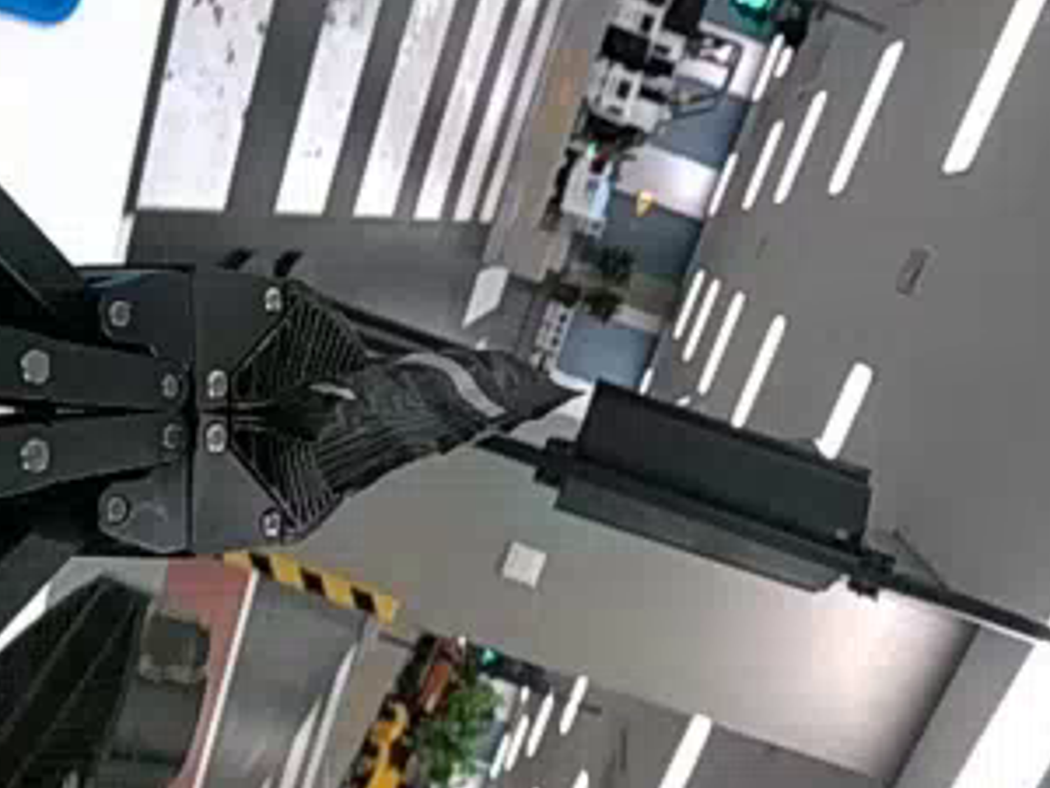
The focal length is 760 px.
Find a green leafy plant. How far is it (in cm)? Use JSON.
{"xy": [449, 733], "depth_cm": 939.7}
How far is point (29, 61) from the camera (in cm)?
40.5
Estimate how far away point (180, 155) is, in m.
1.80
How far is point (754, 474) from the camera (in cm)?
175.5
